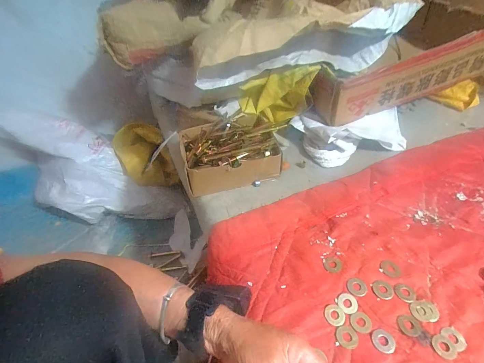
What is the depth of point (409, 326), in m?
0.307
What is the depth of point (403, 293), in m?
0.336
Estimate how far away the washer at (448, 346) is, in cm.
29.5
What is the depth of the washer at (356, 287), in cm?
34.7
